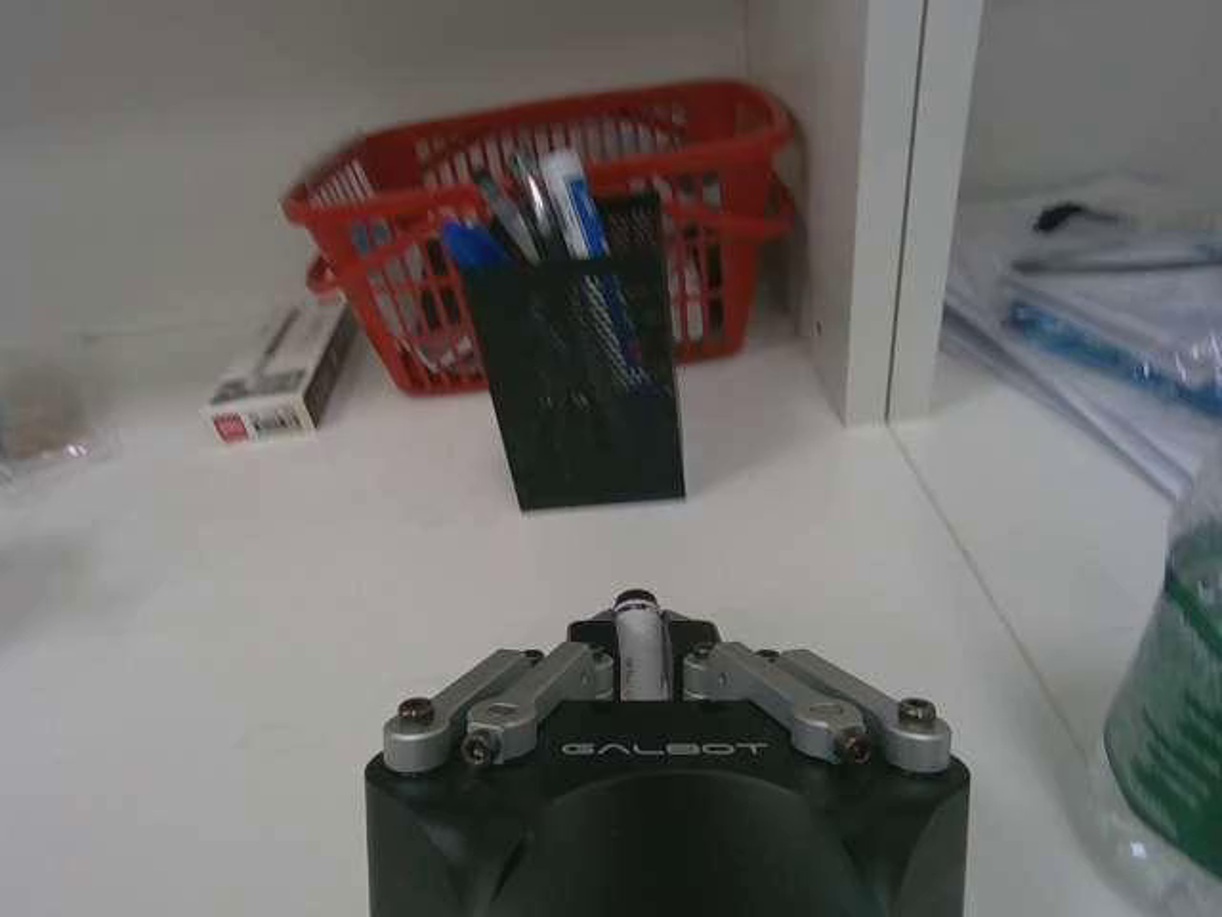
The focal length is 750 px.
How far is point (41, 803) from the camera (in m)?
0.23
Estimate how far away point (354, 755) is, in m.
0.23
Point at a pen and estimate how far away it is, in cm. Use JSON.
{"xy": [638, 654], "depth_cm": 18.9}
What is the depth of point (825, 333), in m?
0.35
